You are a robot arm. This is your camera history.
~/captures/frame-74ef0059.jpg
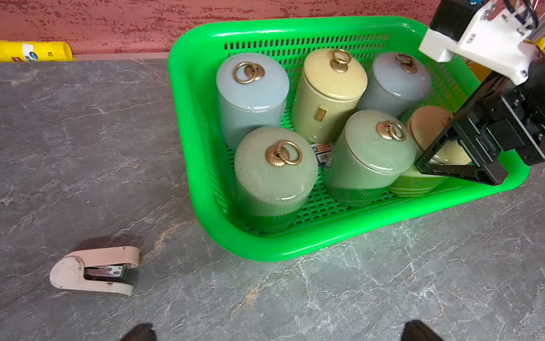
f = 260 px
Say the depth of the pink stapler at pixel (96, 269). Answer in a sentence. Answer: The pink stapler at pixel (96, 269) sits about 23.7 cm away.
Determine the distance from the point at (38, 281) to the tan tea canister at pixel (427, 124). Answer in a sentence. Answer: It comes to 42.6 cm.
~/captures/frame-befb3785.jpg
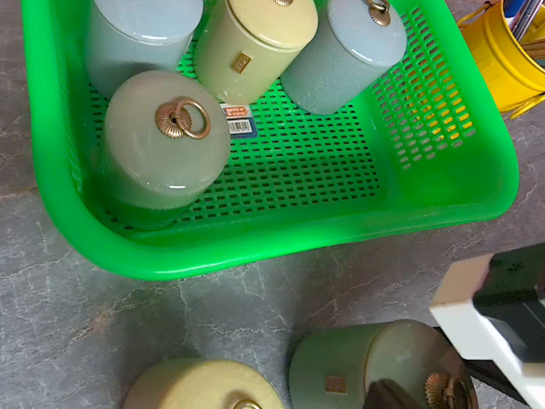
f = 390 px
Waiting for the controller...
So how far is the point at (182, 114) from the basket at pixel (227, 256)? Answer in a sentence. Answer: I'd say 8.2 cm.
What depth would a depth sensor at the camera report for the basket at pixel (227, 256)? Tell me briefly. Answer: Approximately 21.3 cm.
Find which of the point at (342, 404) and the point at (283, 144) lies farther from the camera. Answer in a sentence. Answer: That would be the point at (283, 144).
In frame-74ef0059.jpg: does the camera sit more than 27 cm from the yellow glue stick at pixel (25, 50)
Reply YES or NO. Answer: YES
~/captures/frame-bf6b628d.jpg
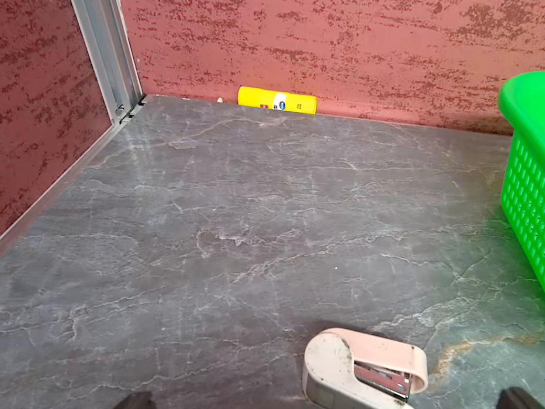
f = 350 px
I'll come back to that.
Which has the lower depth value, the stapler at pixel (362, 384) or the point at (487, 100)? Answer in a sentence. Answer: That's the stapler at pixel (362, 384).
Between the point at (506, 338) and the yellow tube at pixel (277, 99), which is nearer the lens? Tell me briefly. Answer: Looks like the point at (506, 338).
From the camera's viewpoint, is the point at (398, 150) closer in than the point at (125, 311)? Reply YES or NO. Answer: NO
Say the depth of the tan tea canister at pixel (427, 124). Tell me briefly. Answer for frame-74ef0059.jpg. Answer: Around 28.9 cm.
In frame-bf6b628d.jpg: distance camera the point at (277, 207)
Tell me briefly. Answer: Around 30.4 cm.
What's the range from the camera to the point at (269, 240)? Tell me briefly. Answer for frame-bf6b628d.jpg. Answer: 27.8 cm, roughly.
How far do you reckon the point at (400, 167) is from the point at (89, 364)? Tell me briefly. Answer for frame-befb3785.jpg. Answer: approx 33.8 cm
